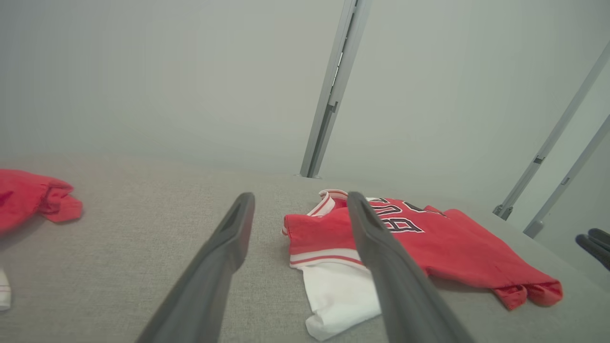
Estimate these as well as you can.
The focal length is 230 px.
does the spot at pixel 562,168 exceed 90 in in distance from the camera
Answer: No.
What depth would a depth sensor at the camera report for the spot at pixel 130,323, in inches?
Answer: 6.7 in.
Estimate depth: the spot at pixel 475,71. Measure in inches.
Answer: 29.6 in.
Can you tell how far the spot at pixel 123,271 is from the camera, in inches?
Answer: 8.0 in.
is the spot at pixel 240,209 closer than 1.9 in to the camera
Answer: No.
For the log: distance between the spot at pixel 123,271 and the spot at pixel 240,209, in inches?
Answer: 7.5 in.
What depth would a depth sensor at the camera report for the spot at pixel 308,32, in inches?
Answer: 24.0 in.
